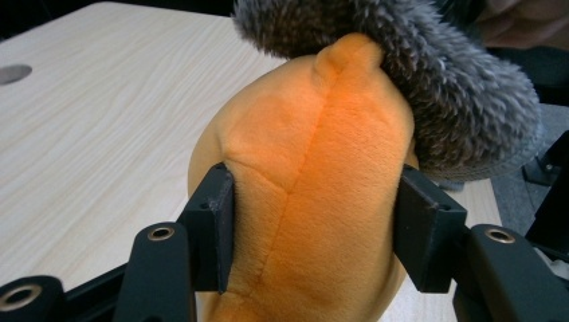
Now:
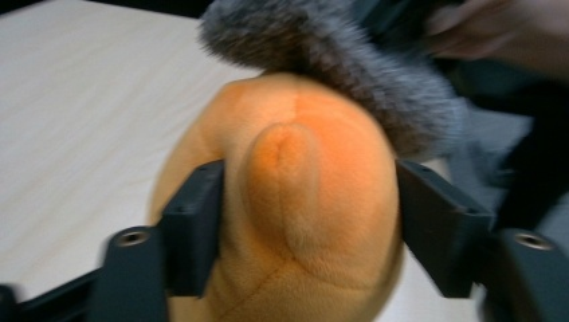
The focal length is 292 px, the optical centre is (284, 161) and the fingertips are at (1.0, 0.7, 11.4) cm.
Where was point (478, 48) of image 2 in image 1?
[525, 38]
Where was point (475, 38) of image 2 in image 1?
[527, 24]
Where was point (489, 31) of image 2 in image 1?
[544, 15]
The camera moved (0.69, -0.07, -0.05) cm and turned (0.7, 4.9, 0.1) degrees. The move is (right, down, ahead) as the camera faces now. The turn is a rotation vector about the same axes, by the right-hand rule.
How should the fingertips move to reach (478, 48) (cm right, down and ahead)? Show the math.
Match in image 1: (525, 38)
Lens distortion: small
Without the rotation = (525, 38) rotated by (-0.7, -4.9, -0.1) degrees = (484, 49)
Shift in x = 484 - 478 = 6 px, too small to triangulate
Estimated depth ≈ 20.5 cm
Right of the camera ≈ 13.8 cm
Down from the camera ≈ -8.0 cm
Offset = (right, down, depth) - fingertips = (13.8, -8.0, 20.5) - (1.0, 0.7, 11.4) = (12.8, -8.7, 9.1) cm
Between the fingers? no
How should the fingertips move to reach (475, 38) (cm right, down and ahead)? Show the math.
Match in image 1: (527, 24)
Lens distortion: small
Without the rotation = (527, 24) rotated by (-0.7, -4.9, -0.1) degrees = (486, 36)
Shift in x = 486 - 475 = 11 px
Pixels from centre = 486 - 284 = 202 px
Depth = (focal length × move right - pixels from centre × move ahead) / shift = (292 × 0.69 - 202 × (-0.05)) / 11 = (201.48 - (-10.1)) / 11 = 211.58 / 11 = 19.2 cm
Right of the camera ≈ 12.7 cm
Down from the camera ≈ -8.2 cm
Offset = (right, down, depth) - fingertips = (12.7, -8.2, 19.2) - (1.0, 0.7, 11.4) = (11.7, -8.9, 7.8) cm
Between the fingers? no
